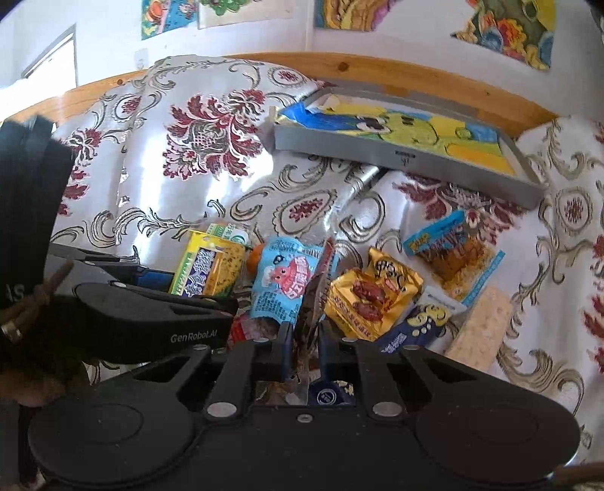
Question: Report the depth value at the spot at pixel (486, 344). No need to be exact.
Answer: 7 inches

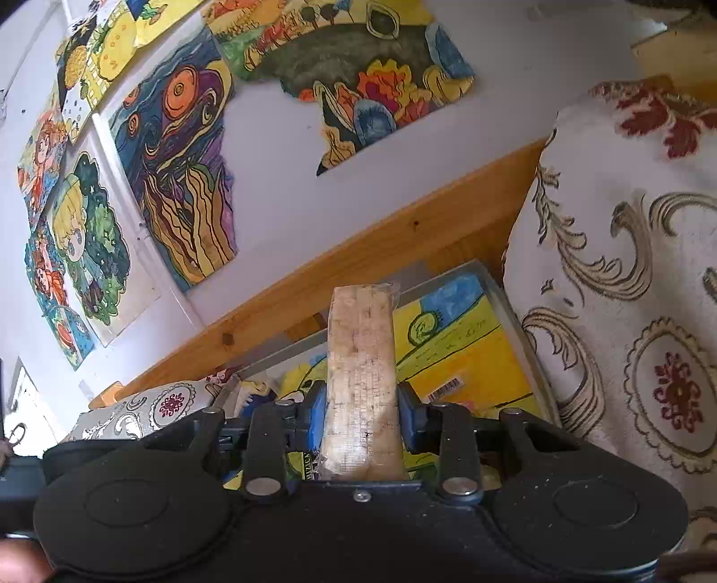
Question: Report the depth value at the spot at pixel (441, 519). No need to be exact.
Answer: 2 inches

